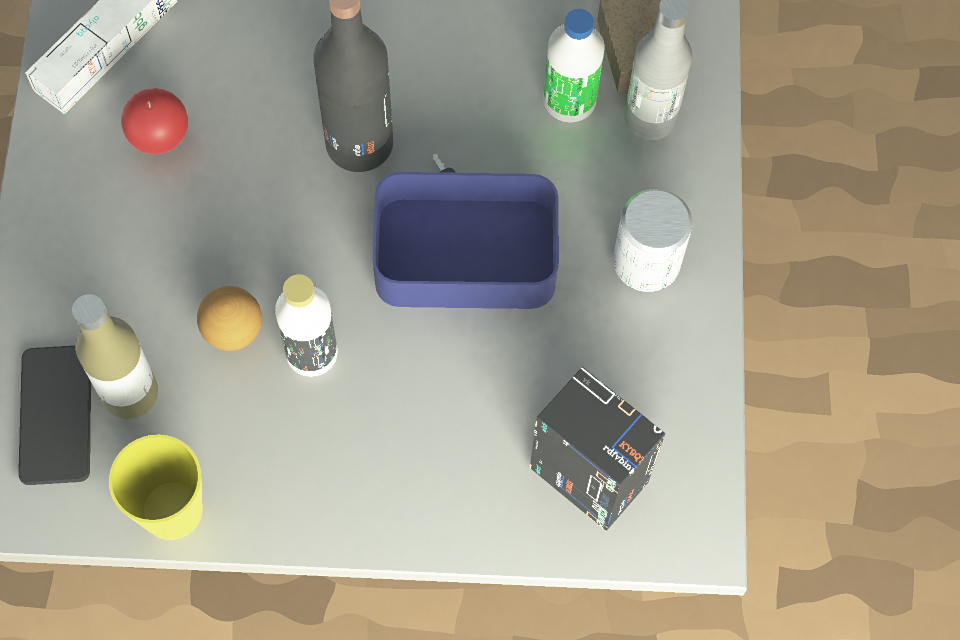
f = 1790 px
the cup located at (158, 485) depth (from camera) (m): 1.84
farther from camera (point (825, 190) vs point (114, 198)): point (825, 190)
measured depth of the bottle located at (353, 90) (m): 1.82
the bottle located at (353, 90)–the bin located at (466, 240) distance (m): 0.23
